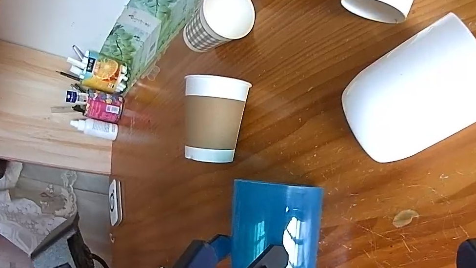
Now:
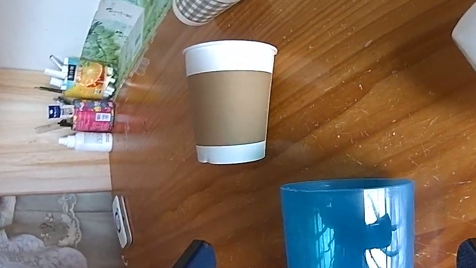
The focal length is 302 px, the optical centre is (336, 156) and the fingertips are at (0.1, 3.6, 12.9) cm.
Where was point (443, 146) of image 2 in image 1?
[344, 167]
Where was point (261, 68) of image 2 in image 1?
[237, 98]
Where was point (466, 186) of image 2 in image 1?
[355, 197]
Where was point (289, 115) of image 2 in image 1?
[253, 134]
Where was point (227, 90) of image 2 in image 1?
[212, 110]
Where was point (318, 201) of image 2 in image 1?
[258, 195]
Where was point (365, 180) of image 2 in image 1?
[291, 185]
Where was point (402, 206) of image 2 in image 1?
[311, 207]
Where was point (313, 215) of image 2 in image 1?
[254, 205]
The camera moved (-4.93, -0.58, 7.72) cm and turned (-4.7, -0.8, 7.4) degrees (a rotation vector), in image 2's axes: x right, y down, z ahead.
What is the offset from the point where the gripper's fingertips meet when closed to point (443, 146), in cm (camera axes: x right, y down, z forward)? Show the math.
Match in image 1: (344, 167)
Lens distortion: small
Without the rotation = (344, 167) rotated by (4.7, 0.8, -7.4) degrees = (348, 141)
Shift in x = 348 − 443 = -95 px
Pixels from centre = 348 − 336 = 12 px
Depth = (focal length × move right − pixels from centre × move ahead) / shift = (302 × (-4.93) − 12 × 7.72) / (-95) = (-1488.86 − 92.64) / (-95) = -1581.5 / (-95) = 16.6 cm
Right of the camera ≈ 6.1 cm
Down from the camera ≈ -0.6 cm
Offset = (right, down, depth) − fingertips = (6.1, -0.6, 16.6) − (0.1, 3.6, 12.9) = (6.0, -4.2, 3.7) cm
Between the fingers? no
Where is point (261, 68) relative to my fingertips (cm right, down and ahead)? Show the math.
Match in image 1: (237, 98)
Lens distortion: too large to triangulate
Depth ≈ 19.5 cm
Right of the camera ≈ -5.2 cm
Down from the camera ≈ -6.0 cm
Offset = (right, down, depth) − fingertips = (-5.2, -6.0, 19.5) − (0.1, 3.6, 12.9) = (-5.3, -9.6, 6.6) cm
Between the fingers? no
